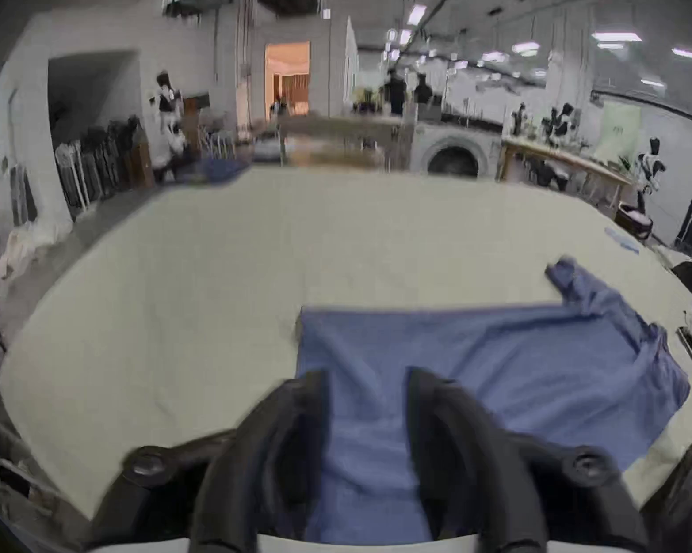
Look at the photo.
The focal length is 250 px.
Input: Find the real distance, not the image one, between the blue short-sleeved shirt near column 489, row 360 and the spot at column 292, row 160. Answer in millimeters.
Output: Somewhere around 1759 mm.
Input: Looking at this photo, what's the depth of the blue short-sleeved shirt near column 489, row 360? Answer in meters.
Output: Roughly 0.276 m from the viewpoint.
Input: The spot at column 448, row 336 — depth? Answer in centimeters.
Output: About 30.6 cm.
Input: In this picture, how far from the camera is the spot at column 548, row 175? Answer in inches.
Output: Close to 119.1 in.
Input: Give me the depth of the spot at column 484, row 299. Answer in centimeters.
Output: Approximately 36.2 cm.
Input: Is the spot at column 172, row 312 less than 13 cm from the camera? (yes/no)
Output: no
